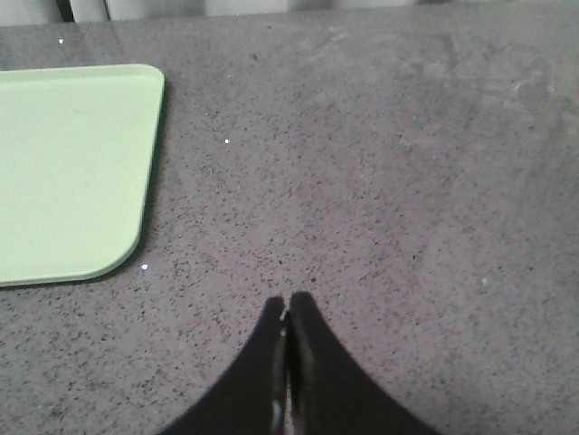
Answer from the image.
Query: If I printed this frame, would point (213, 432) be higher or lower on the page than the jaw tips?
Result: Lower.
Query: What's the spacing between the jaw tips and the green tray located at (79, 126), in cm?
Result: 37.7 cm.
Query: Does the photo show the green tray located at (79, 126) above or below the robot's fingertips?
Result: Above.
